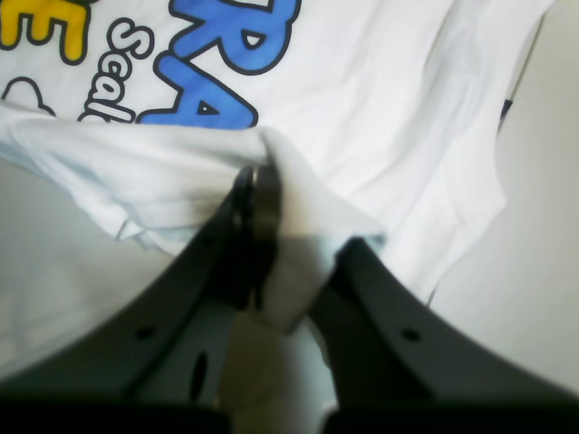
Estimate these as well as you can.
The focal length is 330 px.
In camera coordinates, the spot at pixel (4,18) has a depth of 0.218 m.
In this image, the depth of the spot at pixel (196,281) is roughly 0.072 m.
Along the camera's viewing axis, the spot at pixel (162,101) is 0.206 m out.
